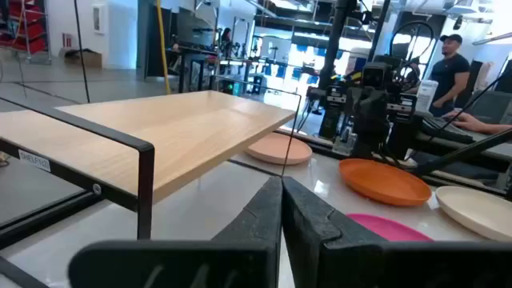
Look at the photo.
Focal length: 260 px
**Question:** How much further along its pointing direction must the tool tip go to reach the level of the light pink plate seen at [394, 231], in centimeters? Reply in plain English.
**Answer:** To be level with the light pink plate seen at [394, 231], the gripper must still advance 25.6 cm.

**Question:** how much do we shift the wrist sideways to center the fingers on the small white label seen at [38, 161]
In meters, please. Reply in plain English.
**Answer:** The horizontal offset in the image from the tool tip to the small white label seen at [38, 161] is 0.175 m left.

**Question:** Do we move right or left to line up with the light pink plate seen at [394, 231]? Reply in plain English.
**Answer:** The side of the gripper that the light pink plate seen at [394, 231] is on is the right.

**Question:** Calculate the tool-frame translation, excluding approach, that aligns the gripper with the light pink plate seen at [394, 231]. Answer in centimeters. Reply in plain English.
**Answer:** The alignment correction needed for the light pink plate seen at [394, 231] in the tool frame is 21.3 cm right and 22.1 cm down.

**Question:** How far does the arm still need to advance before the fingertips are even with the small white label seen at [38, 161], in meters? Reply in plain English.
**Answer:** The remaining forward travel before the fingers are even with the small white label seen at [38, 161] is 0.079 m.

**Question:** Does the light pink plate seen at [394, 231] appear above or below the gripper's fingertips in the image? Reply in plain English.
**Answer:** In the image, the light pink plate seen at [394, 231] is below the gripper's fingertips.

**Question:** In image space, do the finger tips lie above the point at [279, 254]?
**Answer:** Yes.

